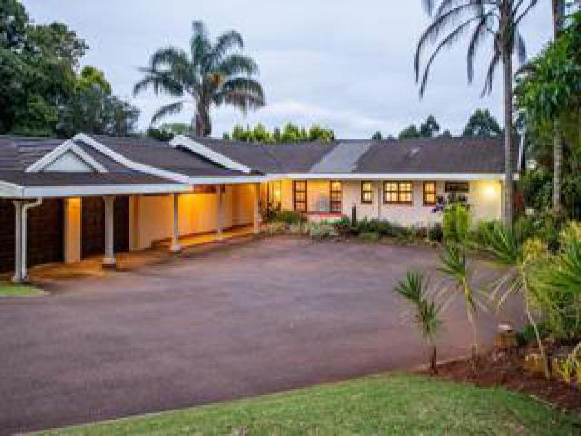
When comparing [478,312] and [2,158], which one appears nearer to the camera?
[478,312]

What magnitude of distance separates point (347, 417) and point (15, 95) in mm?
27695

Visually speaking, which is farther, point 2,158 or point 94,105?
point 94,105

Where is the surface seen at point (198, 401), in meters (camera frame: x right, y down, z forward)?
(-1.17, 2.32, 7.06)

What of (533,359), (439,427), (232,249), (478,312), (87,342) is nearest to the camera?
(439,427)

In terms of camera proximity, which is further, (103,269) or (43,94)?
(43,94)

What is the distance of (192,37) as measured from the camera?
110 feet

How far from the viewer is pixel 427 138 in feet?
95.2

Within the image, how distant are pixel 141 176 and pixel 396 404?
15663 millimetres

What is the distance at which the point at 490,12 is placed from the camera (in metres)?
19.0

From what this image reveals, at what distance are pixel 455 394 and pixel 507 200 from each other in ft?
47.7

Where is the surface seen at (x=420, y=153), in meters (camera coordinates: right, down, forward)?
(6.35, -3.17, 27.27)

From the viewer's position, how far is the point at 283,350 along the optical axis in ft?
30.5

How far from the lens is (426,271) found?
17.3 metres

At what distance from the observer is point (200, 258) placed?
1955 centimetres

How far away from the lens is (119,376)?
26.0 feet

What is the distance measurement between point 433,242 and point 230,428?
61.8 ft

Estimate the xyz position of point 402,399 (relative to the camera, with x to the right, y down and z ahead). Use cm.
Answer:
(122, 198, 611)

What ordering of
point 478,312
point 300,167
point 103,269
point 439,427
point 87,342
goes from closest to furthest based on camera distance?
point 439,427 → point 87,342 → point 478,312 → point 103,269 → point 300,167

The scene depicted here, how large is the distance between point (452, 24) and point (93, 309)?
596 inches

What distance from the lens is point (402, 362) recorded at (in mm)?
8711

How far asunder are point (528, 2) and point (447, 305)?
37.9ft

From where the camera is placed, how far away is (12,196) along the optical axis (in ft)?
46.4
